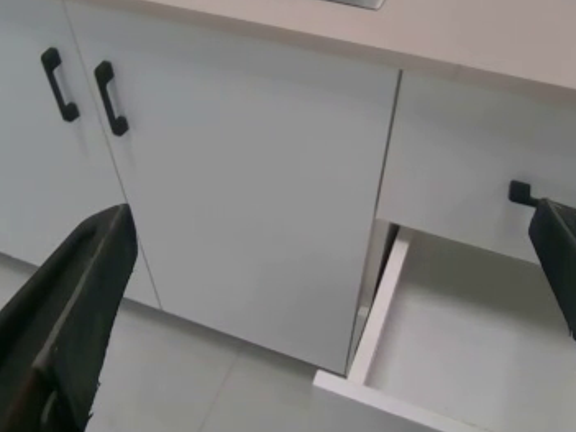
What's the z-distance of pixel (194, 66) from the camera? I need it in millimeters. Looks like 620 millimeters.
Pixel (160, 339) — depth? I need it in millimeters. Somewhere near 1170 millimeters.
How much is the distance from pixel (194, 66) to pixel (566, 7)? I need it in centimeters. Roughly 41.0 centimeters.
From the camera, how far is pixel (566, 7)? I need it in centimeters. Somewhere near 57.9 centimeters.
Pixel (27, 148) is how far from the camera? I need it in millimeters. That's 862 millimeters.
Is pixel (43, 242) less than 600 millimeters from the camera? No
